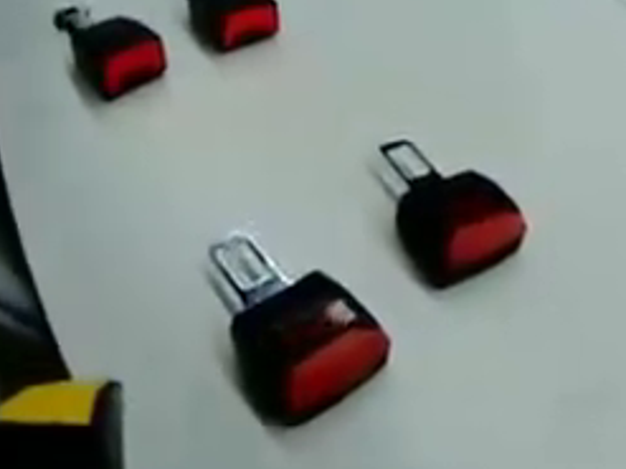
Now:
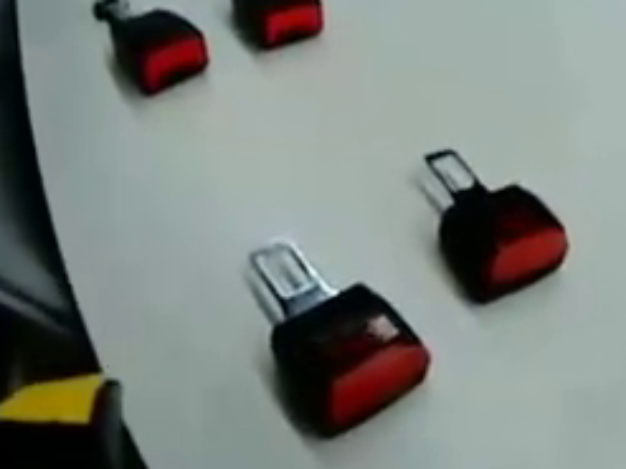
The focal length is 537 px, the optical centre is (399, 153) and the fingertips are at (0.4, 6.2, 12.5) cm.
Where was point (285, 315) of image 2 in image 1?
[244, 306]
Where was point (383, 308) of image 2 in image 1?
[341, 293]
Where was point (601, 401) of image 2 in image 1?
[568, 383]
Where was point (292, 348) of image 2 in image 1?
[254, 338]
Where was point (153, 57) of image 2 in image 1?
[112, 62]
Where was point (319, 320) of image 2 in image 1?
[278, 308]
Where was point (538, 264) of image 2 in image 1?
[497, 247]
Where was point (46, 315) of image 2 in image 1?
[13, 318]
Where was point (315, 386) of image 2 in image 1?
[275, 374]
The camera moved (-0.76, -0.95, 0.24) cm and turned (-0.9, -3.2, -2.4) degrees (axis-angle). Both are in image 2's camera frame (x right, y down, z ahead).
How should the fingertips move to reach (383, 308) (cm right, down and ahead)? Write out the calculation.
In image 1: (341, 293)
Lens distortion: small
With the camera's turn undone = (341, 293) rotated by (0.9, 3.2, 2.4) degrees = (366, 281)
Shift in y = 281 - 308 = -27 px
Pixels from centre = 281 - 153 = 128 px
Depth = (focal length * move down - pixels from centre * move ahead) / shift = (537 * (-0.95) - 128 * 0.24) / (-27) = (-510.15 - 30.72) / (-27) = -540.87 / (-27) = 20.0 cm
Right of the camera = (x - centre x) * depth / focal length = (383 - 399) * 20.0 / 537 = -0.6 cm
Down from the camera = (y - centre y) * depth / focal length = (308 - 153) * 20.0 / 537 = 5.8 cm
Offset = (right, down, depth) - fingertips = (-0.6, 5.8, 20.0) - (0.4, 6.2, 12.5) = (-1.0, -0.4, 7.5) cm
Would closing now pinch that exact spot? no
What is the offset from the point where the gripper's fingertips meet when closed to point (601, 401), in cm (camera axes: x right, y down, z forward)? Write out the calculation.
In image 1: (568, 383)
Lens distortion: too large to triangulate
Estimated depth ≈ 20.7 cm
Right of the camera ≈ 8.9 cm
Down from the camera ≈ 11.0 cm
Offset = (right, down, depth) - fingertips = (8.9, 11.0, 20.7) - (0.4, 6.2, 12.5) = (8.5, 4.8, 8.2) cm
Would closing now pinch that exact spot? no
